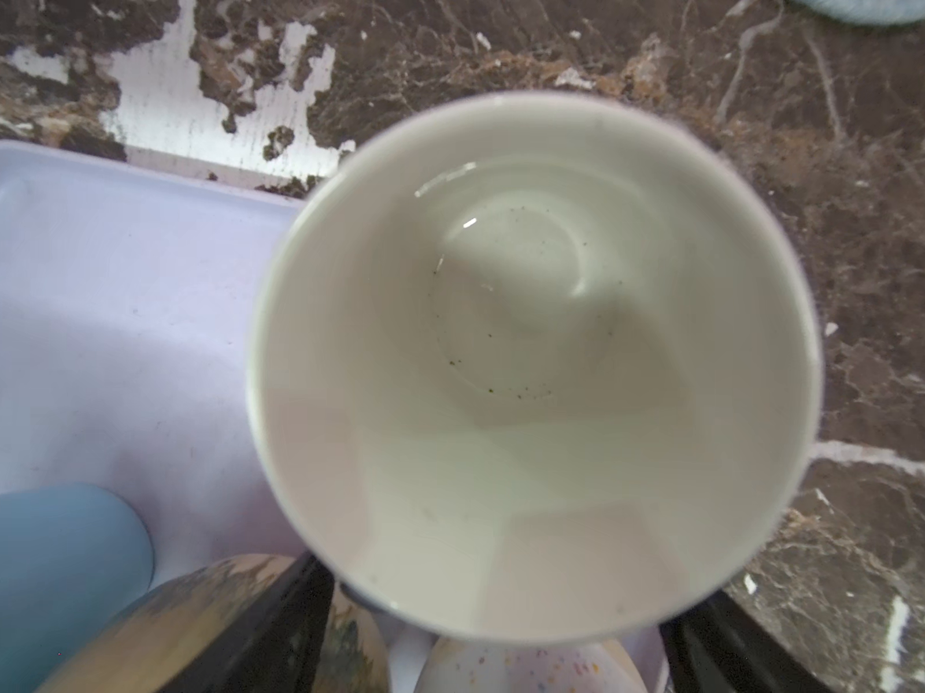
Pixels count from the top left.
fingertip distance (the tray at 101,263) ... 19 centimetres
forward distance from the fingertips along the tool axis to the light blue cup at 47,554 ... 3 centimetres
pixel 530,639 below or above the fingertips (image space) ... Below
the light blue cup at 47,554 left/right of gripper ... Left
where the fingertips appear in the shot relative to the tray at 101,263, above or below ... Below
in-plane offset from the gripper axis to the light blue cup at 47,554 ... Left: 15 centimetres, then down: 3 centimetres
